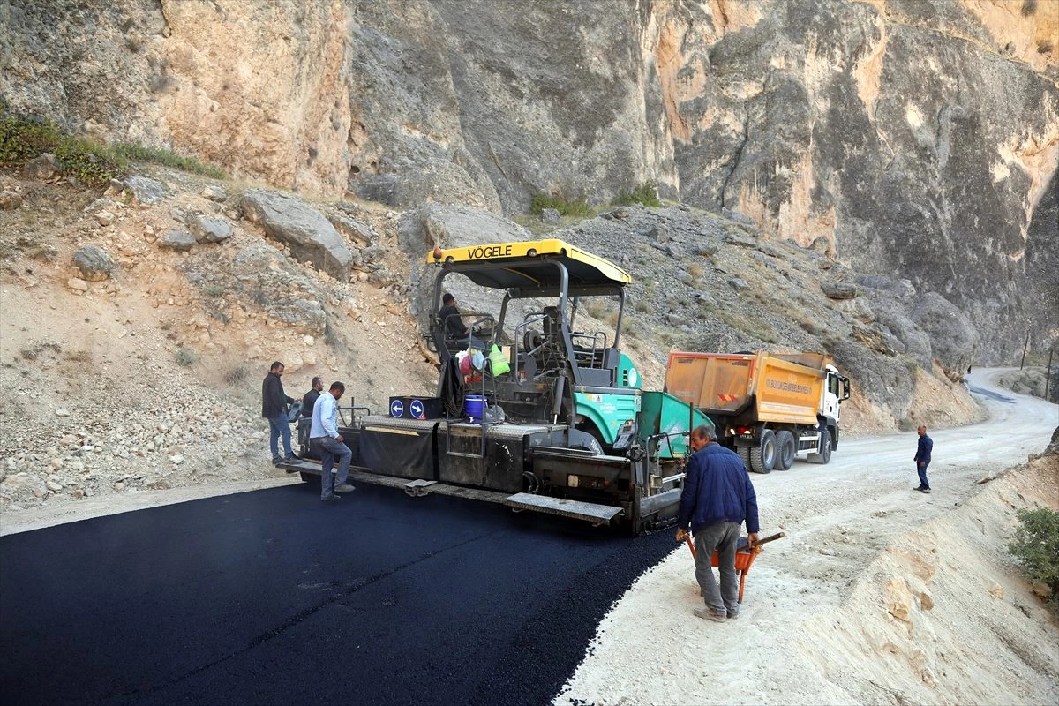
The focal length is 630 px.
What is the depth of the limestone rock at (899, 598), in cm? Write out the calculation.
Opposite edges: (890, 577), (908, 621)
Real span ~ 39.3 cm
Apparent span = sqrt((908 - 890)**2 + (621 - 577)**2) = 48 px
Distance from the camera = focal length * real span / apparent span = 630 * 39.3 / 48 = 515.8 cm
